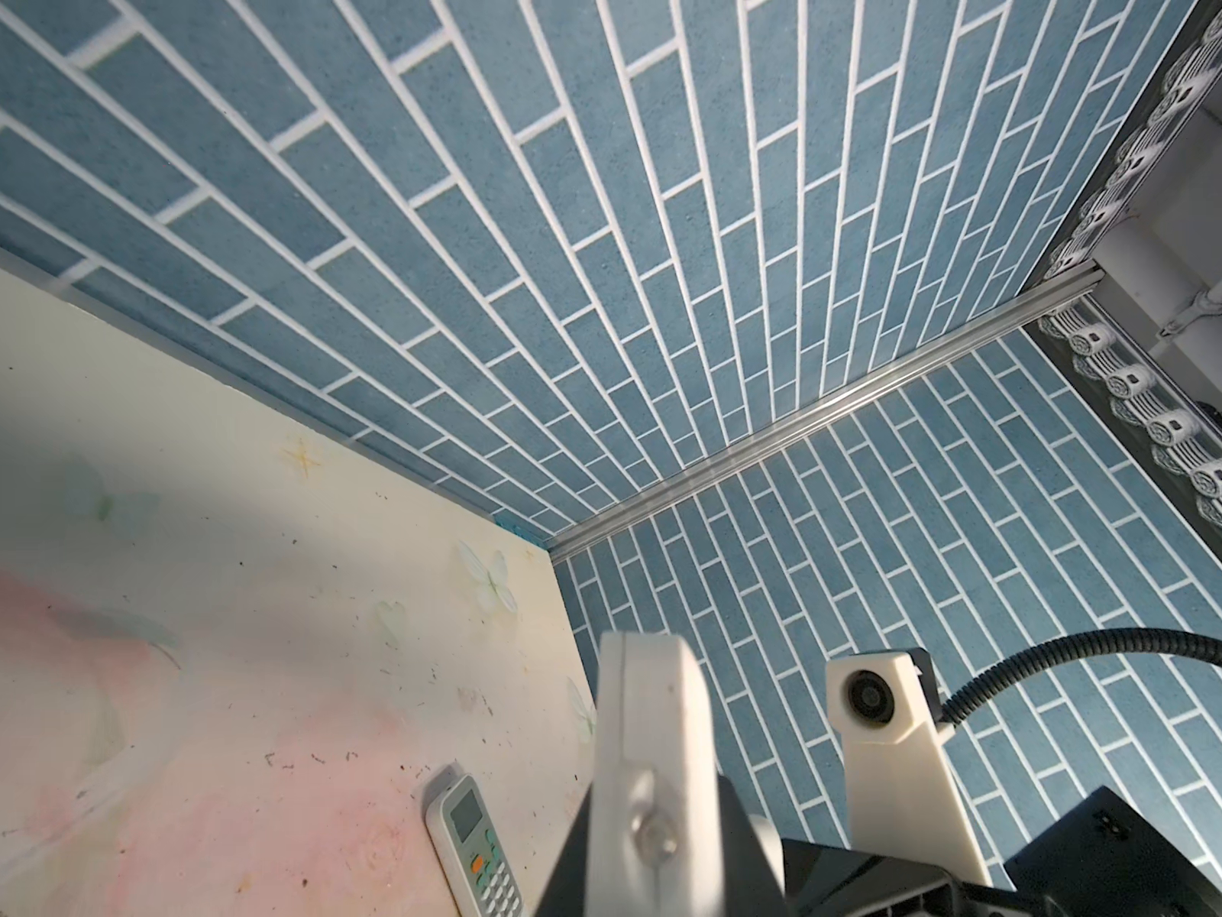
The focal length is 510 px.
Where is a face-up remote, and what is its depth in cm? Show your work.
Pixel: (459, 826)
Endpoints: (442, 865), (501, 842)
Apparent span = sqrt((501 - 442)**2 + (865 - 842)**2) = 63 px
Real span ~ 5.0 cm
Distance = focal length * real span / apparent span = 510 * 5.0 / 63 = 40.5 cm
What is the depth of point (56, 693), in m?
0.21
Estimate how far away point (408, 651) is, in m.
0.43
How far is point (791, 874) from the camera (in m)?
0.21
